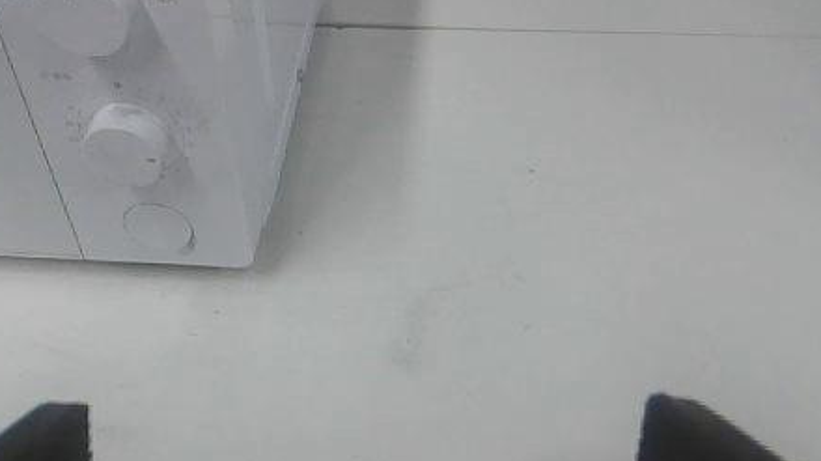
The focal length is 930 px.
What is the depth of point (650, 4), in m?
0.676
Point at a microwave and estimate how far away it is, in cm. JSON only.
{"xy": [40, 23], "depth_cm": 37.3}
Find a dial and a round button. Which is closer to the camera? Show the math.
Dial: pixel (131, 144), depth ≈ 41.4 cm
Round button: pixel (86, 0), depth ≈ 36.2 cm
Depths: 36.2 < 41.4
Closer: round button
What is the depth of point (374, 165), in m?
0.572
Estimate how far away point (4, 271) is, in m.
0.522
